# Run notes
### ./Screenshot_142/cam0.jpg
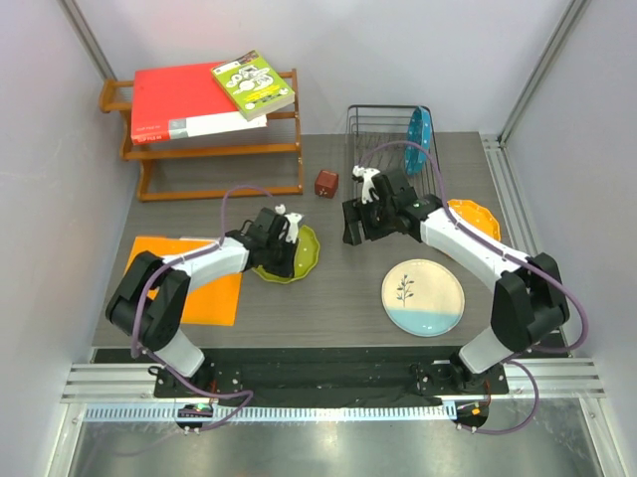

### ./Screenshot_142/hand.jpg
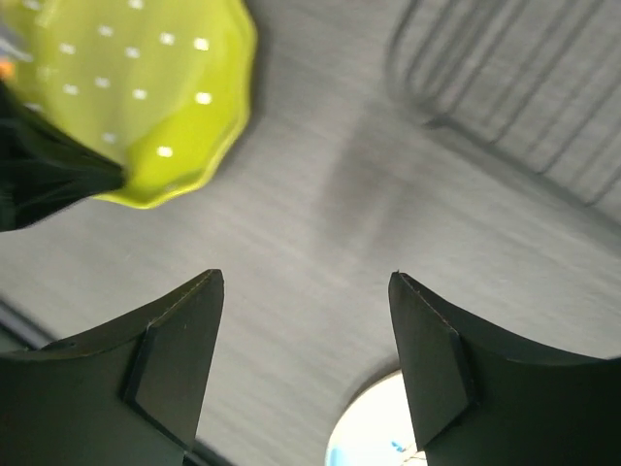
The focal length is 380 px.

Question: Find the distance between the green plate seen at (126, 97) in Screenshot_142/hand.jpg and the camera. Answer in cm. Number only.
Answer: 27.7

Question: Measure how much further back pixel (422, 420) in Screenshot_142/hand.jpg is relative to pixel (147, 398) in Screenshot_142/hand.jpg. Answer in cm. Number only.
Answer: 2.3

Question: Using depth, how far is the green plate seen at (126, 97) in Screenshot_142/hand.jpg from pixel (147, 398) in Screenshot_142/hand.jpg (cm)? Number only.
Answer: 25.7

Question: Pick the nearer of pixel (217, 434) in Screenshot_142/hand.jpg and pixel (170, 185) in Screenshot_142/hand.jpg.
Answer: pixel (170, 185) in Screenshot_142/hand.jpg

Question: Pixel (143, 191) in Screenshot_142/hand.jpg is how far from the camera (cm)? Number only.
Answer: 28.1

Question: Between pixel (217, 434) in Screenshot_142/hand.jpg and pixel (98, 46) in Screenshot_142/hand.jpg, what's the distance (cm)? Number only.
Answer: 32.6

